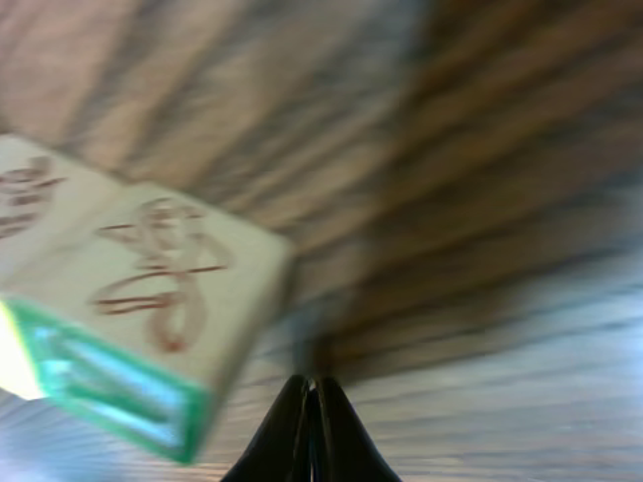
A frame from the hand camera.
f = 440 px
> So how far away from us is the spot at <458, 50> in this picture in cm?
Estimated at 4.9 cm.
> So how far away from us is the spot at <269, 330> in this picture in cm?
Estimated at 9.3 cm.
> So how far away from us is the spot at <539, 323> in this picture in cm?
Estimated at 6.9 cm.
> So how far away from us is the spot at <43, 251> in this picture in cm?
Estimated at 6.3 cm.
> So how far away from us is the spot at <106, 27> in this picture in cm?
Estimated at 6.1 cm.
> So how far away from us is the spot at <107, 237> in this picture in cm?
Estimated at 6.6 cm.
